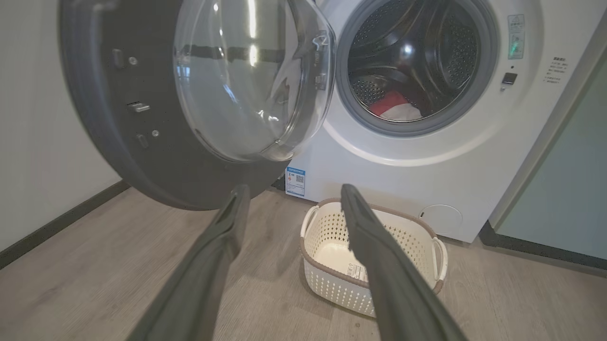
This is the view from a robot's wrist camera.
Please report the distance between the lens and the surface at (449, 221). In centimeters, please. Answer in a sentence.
Seen from the camera, the surface at (449, 221) lies at a depth of 65 centimeters.
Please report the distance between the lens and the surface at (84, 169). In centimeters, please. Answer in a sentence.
The z-distance from the camera to the surface at (84, 169) is 74 centimeters.
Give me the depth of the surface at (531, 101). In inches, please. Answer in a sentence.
The surface at (531, 101) lies at roughly 17 inches from the camera.
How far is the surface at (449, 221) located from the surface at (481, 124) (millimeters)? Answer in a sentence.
A straight line from the surface at (449, 221) to the surface at (481, 124) would be 290 millimeters long.
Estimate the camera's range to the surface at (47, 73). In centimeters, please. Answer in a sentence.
From the viewpoint of this photo, the surface at (47, 73) is 59 centimeters away.
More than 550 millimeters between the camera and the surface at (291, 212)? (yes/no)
yes
